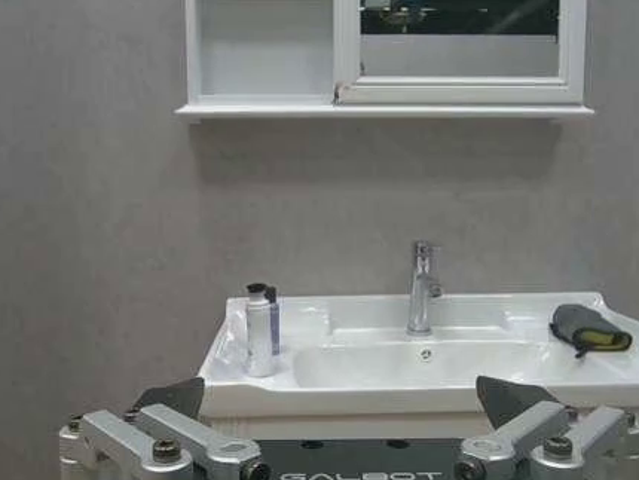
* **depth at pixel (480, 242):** 1.25 meters.
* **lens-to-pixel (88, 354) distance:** 1.23 meters.
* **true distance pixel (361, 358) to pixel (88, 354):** 0.59 meters.
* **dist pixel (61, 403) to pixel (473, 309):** 0.91 meters.
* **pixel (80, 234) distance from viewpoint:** 1.21 meters.
